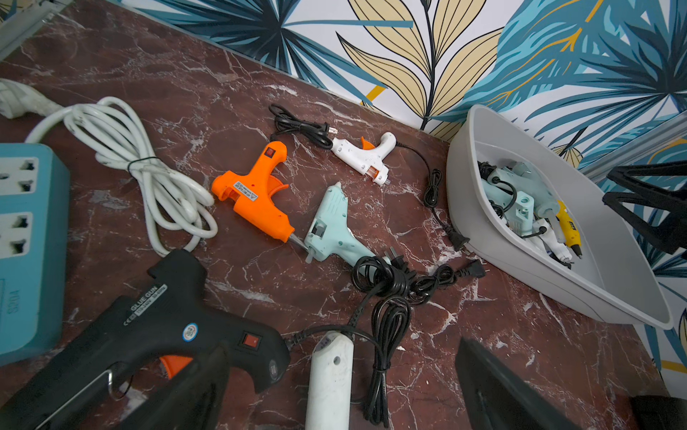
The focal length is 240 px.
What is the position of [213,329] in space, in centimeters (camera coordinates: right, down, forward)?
(-10.2, 8.5, 18.9)

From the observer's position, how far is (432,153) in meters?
0.519

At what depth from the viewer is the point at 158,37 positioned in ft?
1.164

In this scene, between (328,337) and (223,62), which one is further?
(223,62)

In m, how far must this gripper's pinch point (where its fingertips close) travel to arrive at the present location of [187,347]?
0.153

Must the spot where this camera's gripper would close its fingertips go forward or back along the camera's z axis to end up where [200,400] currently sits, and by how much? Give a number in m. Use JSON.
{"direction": "back", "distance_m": 0.018}

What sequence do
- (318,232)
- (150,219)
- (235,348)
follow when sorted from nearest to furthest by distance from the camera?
1. (235,348)
2. (150,219)
3. (318,232)

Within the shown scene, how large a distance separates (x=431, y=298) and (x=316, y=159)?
0.843 feet

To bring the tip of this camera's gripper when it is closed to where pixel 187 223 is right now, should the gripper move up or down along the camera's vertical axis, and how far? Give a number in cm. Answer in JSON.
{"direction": "up", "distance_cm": 4.2}

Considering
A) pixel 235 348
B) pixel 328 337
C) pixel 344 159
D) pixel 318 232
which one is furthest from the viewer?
pixel 344 159

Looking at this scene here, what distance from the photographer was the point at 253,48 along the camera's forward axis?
0.433 m

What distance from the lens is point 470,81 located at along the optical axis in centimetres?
49.1

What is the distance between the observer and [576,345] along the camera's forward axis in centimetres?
43.1

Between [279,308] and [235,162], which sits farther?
[235,162]

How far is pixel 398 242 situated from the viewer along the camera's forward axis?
0.367m

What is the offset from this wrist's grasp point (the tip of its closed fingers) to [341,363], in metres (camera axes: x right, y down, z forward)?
(-0.001, 0.066, 0.104)

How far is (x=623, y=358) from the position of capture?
18.61 inches

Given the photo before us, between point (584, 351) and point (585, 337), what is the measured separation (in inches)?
1.37

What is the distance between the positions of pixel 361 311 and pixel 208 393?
0.163m

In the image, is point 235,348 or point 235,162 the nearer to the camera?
point 235,348

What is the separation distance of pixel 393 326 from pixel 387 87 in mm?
434

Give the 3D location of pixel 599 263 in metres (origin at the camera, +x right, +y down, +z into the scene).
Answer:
(0.601, 0.108, 0.563)

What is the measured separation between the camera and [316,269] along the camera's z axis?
29.3cm

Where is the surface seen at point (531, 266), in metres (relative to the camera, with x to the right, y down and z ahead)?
(0.295, 0.077, 0.377)

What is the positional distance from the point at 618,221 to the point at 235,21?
0.899m

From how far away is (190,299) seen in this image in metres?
0.197

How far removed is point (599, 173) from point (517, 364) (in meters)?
0.649
